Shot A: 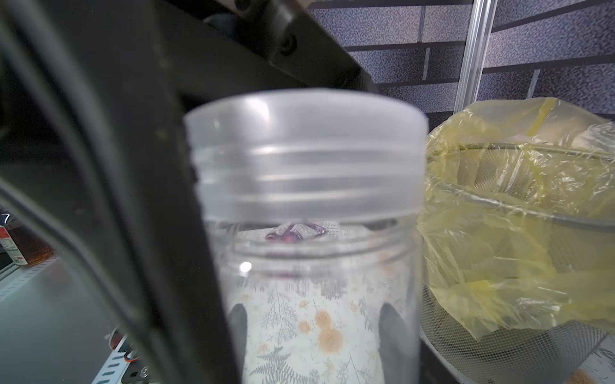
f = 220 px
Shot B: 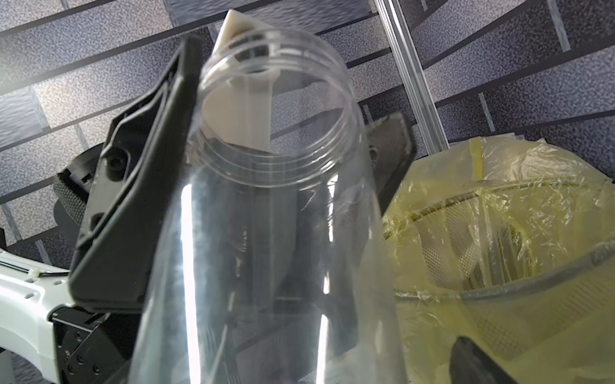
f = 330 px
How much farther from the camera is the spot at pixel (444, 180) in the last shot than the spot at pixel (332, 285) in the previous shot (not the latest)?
35.3 cm.

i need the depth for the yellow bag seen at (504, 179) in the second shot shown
39.9 cm.

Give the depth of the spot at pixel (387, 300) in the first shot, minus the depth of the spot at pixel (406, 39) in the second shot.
-65.0 cm.

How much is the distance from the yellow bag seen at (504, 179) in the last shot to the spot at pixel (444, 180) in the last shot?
6.9 cm.

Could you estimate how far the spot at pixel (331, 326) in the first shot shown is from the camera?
6.3 cm.

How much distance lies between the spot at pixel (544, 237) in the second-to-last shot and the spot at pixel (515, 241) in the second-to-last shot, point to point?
1.8 cm.

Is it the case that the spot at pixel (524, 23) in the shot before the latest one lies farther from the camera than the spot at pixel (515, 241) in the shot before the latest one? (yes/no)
Yes.

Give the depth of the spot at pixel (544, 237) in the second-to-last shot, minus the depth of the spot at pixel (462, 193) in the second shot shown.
-24.8 cm.

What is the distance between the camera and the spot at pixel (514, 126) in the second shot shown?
56.0 cm.

